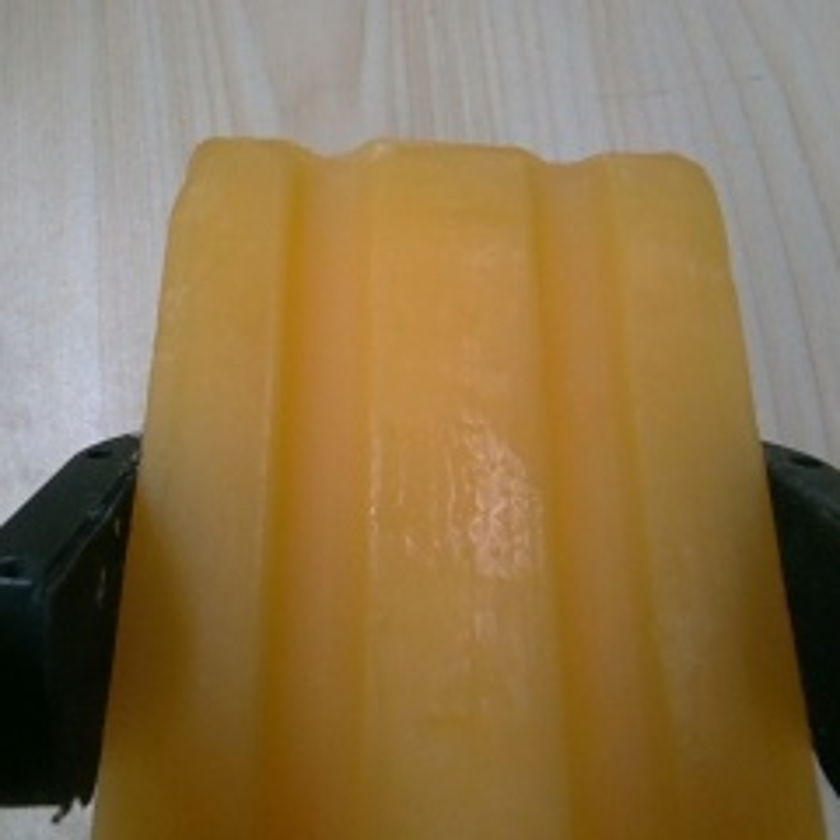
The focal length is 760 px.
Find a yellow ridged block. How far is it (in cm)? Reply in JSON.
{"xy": [453, 638], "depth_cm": 7.3}
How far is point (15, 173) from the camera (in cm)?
19.6
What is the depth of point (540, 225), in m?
0.087
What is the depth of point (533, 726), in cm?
7.1
